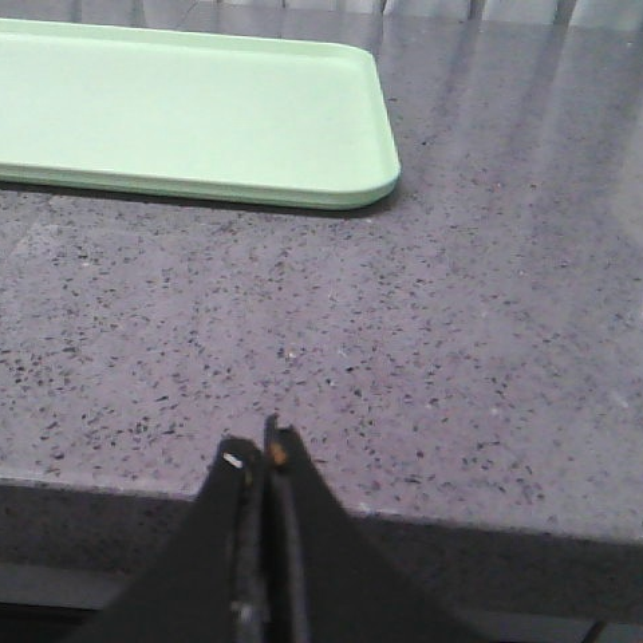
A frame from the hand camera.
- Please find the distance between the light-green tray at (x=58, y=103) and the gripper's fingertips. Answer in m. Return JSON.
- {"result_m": 0.341}
